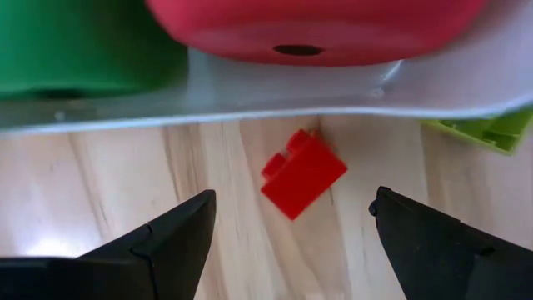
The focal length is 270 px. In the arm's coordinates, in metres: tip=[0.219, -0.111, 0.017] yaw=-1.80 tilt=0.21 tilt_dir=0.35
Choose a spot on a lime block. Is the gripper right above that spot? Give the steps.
Lime block: at (491, 133)
Going straight down, the gripper lands at: (294, 196)
Error right in the picture ~ 0.080 m
Error up in the picture ~ 0.026 m
Picture right, in the arm's axes = (cos(yaw), sin(yaw)) = (cos(-1.80), sin(-1.80)) = (-0.227, -0.974)
Picture up, in the arm's axes = (-sin(yaw), cos(yaw)) = (0.974, -0.227)
Move = error right * picture right + error up * picture up = 0.080 * (-0.227, -0.974) + 0.026 * (0.974, -0.227) = (0.007, -0.084) m
Goal = tip + move = (0.219, -0.111) + (0.007, -0.084) = (0.226, -0.195) m
Distance to move = sqrt(0.007**2 + (-0.084)**2) = 0.084 m
Lined up (within 0.02 m)? 0.084 >= 0.02, so no
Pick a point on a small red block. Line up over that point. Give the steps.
Small red block: at (305, 172)
Going straight down, the gripper lands at: (294, 196)
Error right in the picture ~ 0.005 m
Error up in the picture ~ 0.010 m
Picture right, in the arm's axes = (cos(yaw), sin(yaw)) = (cos(-1.80), sin(-1.80)) = (-0.227, -0.974)
Picture up, in the arm's axes = (-sin(yaw), cos(yaw)) = (0.974, -0.227)
Move = error right * picture right + error up * picture up = 0.005 * (-0.227, -0.974) + 0.010 * (0.974, -0.227) = (0.009, -0.007) m
Goal = tip + move = (0.219, -0.111) + (0.009, -0.007) = (0.228, -0.118) m
Distance to move = sqrt(0.009**2 + (-0.007)**2) = 0.011 m
Lined up before the move (within 0.02 m)? 0.011 < 0.02, so yes
